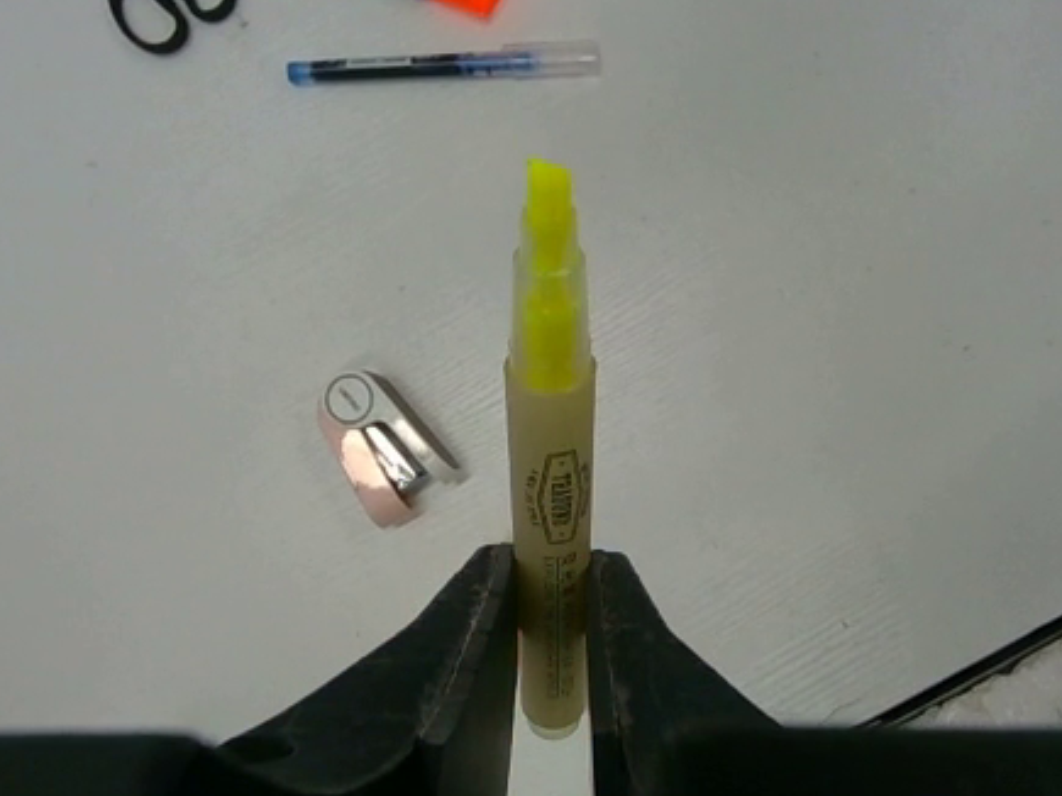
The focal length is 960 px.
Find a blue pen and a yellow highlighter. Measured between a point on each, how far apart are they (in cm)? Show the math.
Blue pen: at (528, 62), depth ~ 42.6 cm
Yellow highlighter: at (548, 374), depth ~ 10.9 cm
Gap in the image plane ~ 16.9 cm
Depth gap = 42.6 - 10.9 = 31.7 cm
Total distance = sqrt(gap in the image plane**2 + depth gap**2) = sqrt(16.9**2 + 31.7**2) = 35.9 cm
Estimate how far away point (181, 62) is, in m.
0.438
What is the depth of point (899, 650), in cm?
41.6
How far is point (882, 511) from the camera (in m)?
0.417
